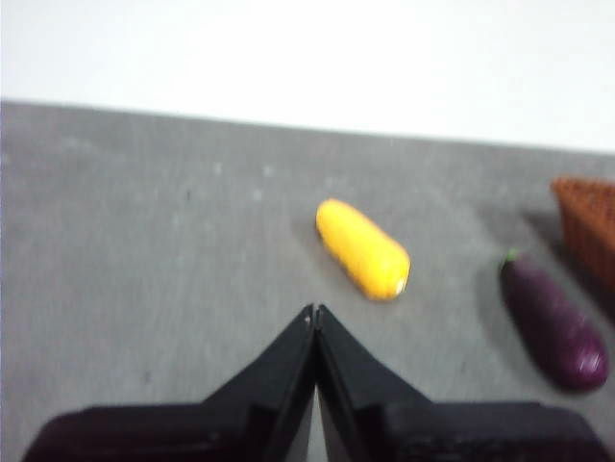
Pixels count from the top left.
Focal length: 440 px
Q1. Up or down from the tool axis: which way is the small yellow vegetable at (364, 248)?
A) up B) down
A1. B

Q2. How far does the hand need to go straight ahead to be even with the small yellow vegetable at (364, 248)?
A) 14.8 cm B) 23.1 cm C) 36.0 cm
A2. B

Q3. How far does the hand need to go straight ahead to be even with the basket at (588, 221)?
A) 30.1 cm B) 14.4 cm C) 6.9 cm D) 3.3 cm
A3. A

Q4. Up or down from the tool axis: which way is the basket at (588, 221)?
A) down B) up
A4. A

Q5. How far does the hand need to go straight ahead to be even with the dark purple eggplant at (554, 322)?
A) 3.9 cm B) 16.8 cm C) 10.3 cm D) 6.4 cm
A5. B

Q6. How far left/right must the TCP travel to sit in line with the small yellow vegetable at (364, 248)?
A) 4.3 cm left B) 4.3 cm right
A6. B

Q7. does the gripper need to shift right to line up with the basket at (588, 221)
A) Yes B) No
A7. A

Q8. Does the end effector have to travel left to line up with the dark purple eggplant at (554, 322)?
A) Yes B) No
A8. B

